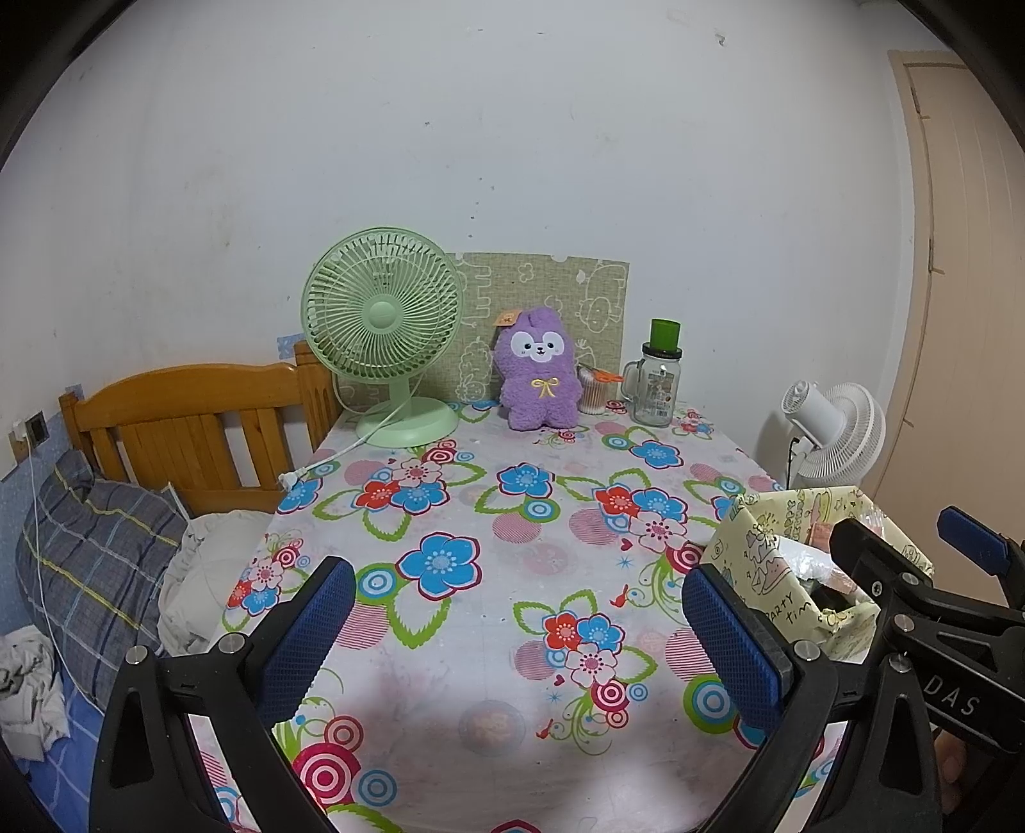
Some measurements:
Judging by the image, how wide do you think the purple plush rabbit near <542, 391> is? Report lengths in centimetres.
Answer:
My estimate is 12.6 centimetres.
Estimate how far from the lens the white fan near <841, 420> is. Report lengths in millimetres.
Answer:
It's about 683 millimetres away.
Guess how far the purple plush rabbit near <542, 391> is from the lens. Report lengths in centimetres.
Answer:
Roughly 63.3 centimetres from the viewpoint.
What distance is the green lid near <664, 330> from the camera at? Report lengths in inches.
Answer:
The green lid near <664, 330> sits about 24.2 inches away.
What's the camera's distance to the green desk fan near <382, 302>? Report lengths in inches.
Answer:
17.5 inches from the camera.
